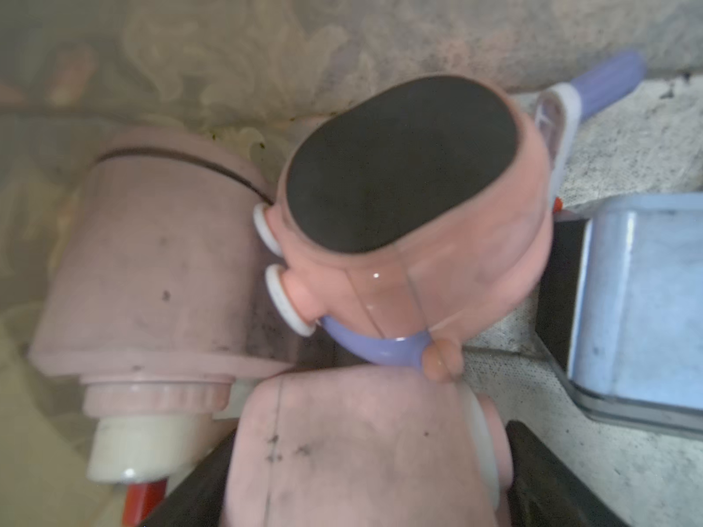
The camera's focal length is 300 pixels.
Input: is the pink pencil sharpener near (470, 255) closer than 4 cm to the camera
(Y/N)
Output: N.
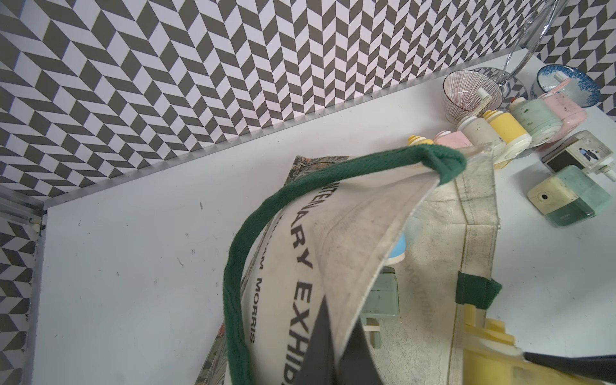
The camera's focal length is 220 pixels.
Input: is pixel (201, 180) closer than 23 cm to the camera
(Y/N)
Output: N.
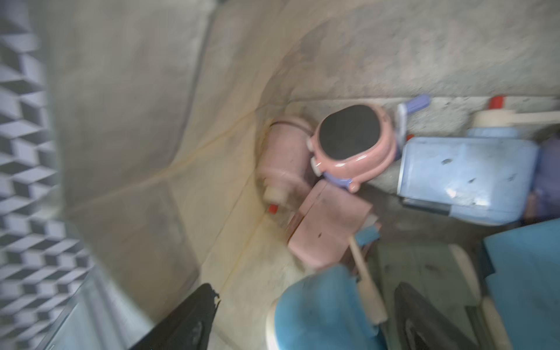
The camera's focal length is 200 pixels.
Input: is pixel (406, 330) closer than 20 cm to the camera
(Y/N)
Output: Y.
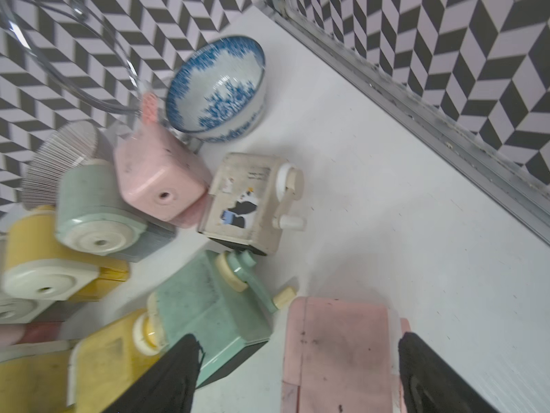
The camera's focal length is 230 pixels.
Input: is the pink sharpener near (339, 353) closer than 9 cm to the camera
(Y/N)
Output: N.
